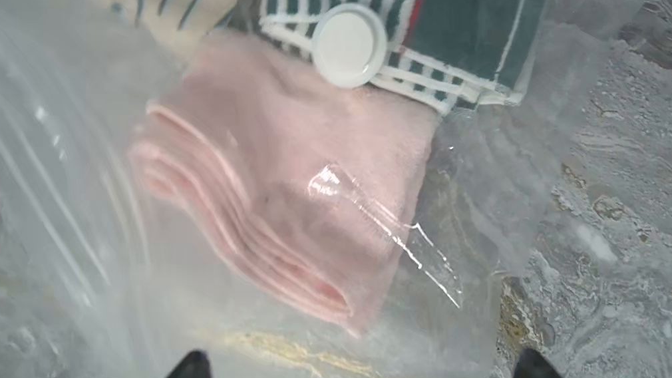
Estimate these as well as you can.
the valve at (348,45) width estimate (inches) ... 2
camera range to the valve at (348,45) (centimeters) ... 33
